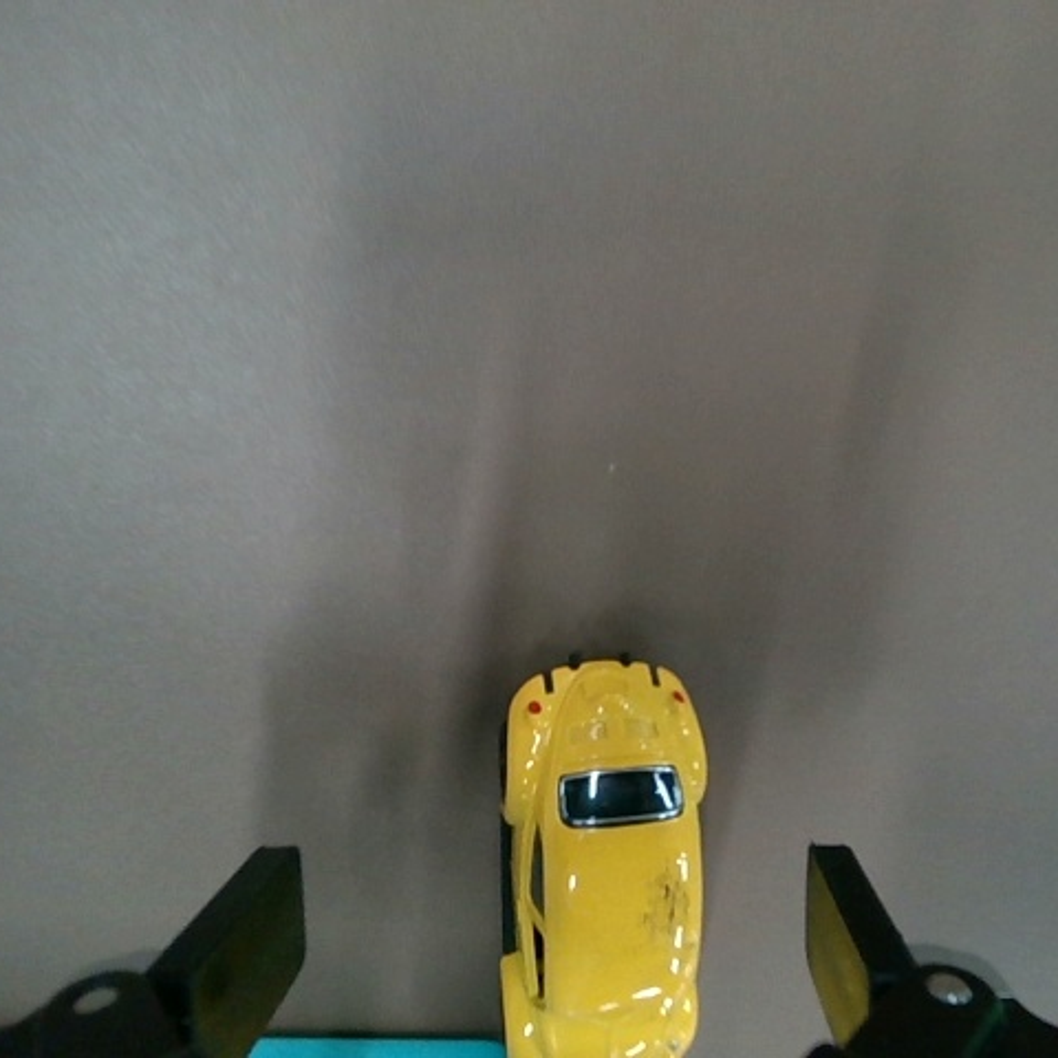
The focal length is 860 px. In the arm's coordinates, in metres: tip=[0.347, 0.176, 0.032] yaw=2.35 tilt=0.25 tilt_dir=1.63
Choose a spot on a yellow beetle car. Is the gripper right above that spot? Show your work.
Yellow beetle car: pixel (605, 884)
Where the gripper would land: (554, 849)
Error right in the image ≈ 0.009 m
Error up in the image ≈ -0.006 m
Image right, in the arm's axes = (cos(yaw), sin(yaw)) = (cos(2.35), sin(2.35)) = (-0.703, 0.711)
Image up, in the arm's axes = (-sin(yaw), cos(yaw)) = (-0.711, -0.703)
Move = error right * image right + error up * image up = 0.009 * (-0.703, 0.711) + (-0.006) * (-0.711, -0.703) = (-0.002, 0.011) m
New position = tip + move = (0.347, 0.176) + (-0.002, 0.011) = (0.345, 0.187) m
Length of the move = sqrt((-0.002)^2 + 0.011^2) = 0.011 m
Lined up (within 0.02 m)? 0.011 < 0.02, so yes
